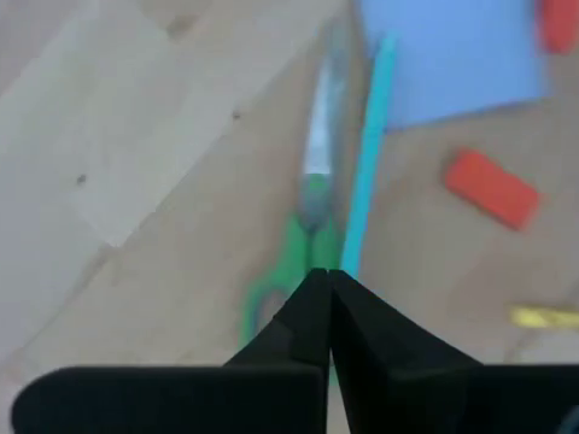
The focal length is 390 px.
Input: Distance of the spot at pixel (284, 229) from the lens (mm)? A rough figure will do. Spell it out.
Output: one hundred ninety-eight millimetres
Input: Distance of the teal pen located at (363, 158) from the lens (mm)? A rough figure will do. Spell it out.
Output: one hundred ninety-four millimetres
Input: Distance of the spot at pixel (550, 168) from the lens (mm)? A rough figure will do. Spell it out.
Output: one hundred ninety-six millimetres
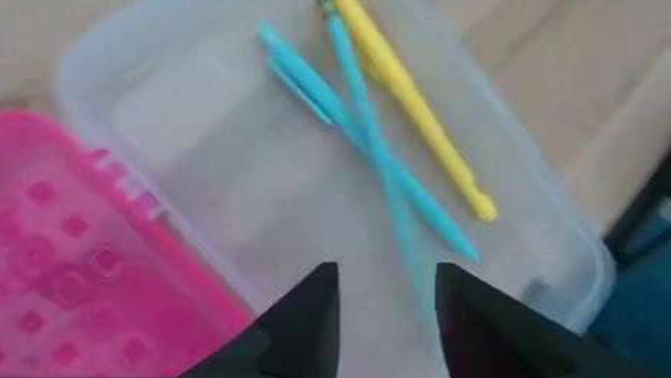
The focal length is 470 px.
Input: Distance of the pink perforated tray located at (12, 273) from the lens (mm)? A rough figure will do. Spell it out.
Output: one hundred sixty-five millimetres
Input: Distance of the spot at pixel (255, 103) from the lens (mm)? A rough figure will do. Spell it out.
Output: two hundred five millimetres
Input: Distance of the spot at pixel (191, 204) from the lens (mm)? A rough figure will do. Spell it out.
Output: one hundred ninety-four millimetres
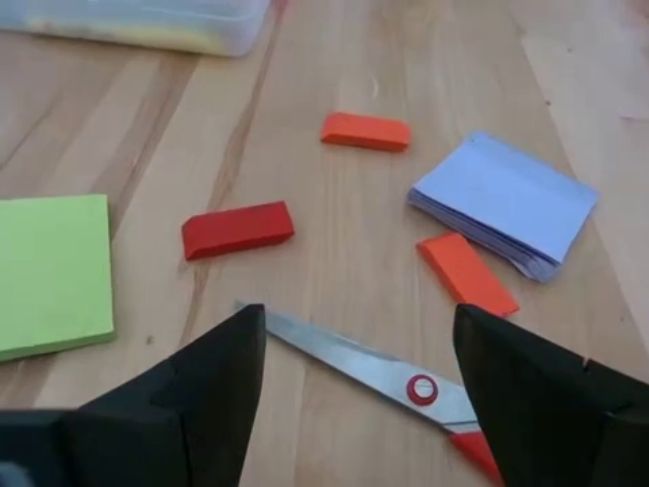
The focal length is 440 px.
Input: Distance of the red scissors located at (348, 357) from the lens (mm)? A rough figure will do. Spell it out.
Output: one hundred sixty-six millimetres
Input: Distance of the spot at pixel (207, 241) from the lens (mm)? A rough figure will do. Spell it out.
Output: one hundred ninety-two millimetres
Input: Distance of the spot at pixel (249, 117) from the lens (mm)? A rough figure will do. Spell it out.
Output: two hundred fifty-nine millimetres
